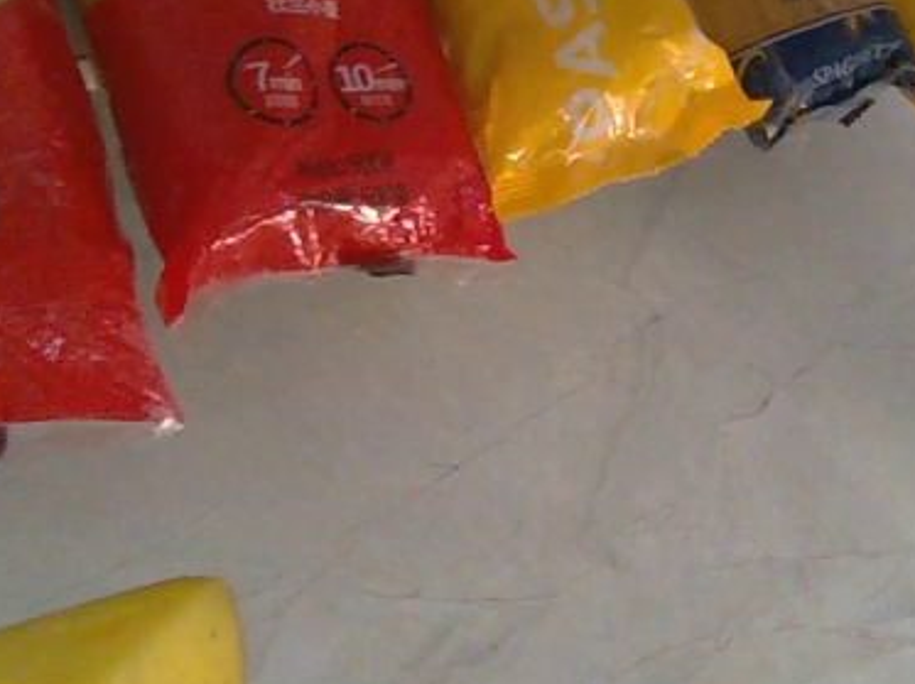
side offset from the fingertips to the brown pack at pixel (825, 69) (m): right 0.07
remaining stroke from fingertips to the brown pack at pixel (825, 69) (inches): 9
